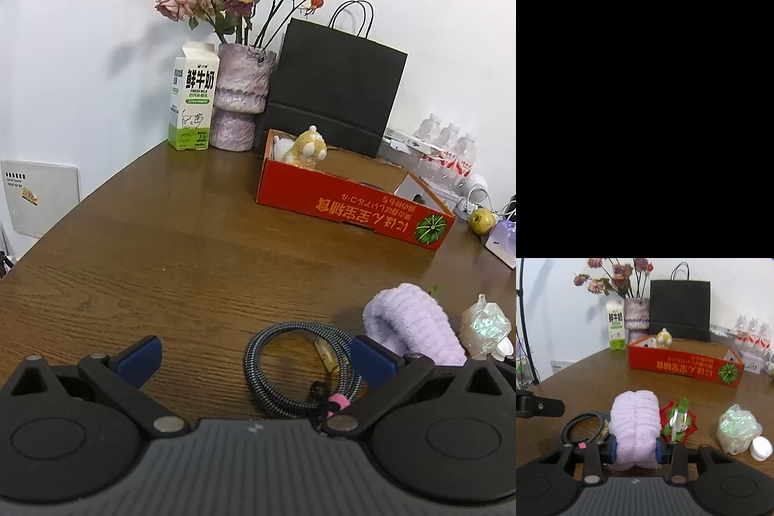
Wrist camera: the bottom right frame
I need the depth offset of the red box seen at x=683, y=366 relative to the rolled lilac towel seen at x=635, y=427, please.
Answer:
261 mm
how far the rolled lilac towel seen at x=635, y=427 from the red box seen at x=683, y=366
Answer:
297 mm
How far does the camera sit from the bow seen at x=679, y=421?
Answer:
193 mm
